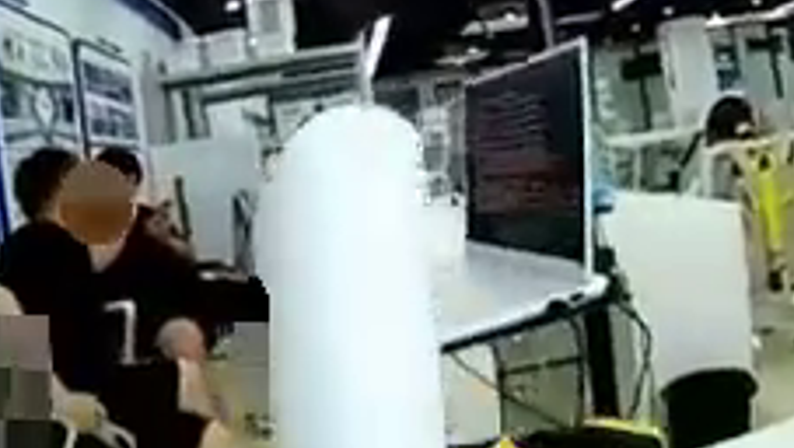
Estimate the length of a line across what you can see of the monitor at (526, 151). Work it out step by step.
Physical size ≈ 22.3 cm
Opposite edges: (526, 61), (526, 253)
Apparent size = 253 − 61 = 192 px
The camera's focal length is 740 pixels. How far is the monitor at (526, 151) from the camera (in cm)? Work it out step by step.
Distance = focal length × physical size / apparent size = 740 × 22.3 / 192 = 85.9 cm
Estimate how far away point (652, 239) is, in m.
1.932
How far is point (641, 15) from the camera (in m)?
5.141
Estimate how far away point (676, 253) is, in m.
1.908
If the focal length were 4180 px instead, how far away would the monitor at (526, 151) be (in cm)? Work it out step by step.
Distance = focal length × physical size / apparent size = 4180 × 22.3 / 192 = 485.5 cm
